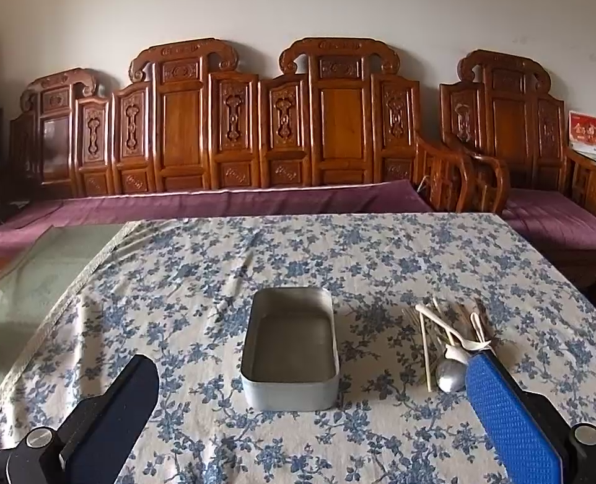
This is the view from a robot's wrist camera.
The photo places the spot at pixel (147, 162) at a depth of 162 cm.
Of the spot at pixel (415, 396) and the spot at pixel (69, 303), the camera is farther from the spot at pixel (69, 303).
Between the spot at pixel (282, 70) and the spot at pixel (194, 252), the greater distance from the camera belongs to the spot at pixel (282, 70).
